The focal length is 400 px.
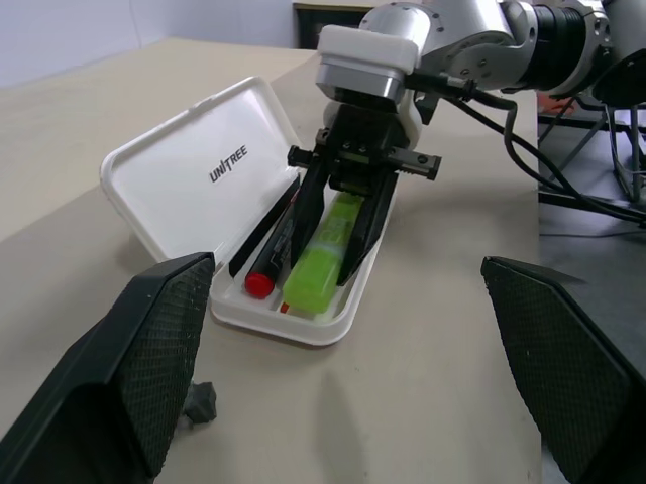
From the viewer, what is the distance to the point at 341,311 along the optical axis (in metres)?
0.222

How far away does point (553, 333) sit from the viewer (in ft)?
0.236

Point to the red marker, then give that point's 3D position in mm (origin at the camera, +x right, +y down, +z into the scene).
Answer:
(274, 252), at (-30, 6, 244)

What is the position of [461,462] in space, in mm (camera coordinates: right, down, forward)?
(57, 90, 162)

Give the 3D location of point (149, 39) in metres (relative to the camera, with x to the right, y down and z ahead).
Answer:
(-0.364, -0.430, 0.828)

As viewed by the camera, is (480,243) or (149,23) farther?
(149,23)

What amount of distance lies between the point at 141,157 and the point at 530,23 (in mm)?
246

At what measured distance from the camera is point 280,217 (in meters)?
0.292

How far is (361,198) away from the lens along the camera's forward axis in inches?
10.58

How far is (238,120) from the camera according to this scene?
29.1 centimetres

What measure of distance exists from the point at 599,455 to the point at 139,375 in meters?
0.073

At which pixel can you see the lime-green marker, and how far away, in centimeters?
(323, 256), 22.9 centimeters

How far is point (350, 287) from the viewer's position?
23.3cm

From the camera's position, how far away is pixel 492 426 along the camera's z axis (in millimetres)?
174

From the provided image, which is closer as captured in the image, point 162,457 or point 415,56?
point 162,457

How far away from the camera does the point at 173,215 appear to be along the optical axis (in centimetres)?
22.3

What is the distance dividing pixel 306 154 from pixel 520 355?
0.654ft

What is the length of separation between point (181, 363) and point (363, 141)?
177mm

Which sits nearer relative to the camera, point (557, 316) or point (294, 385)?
point (557, 316)
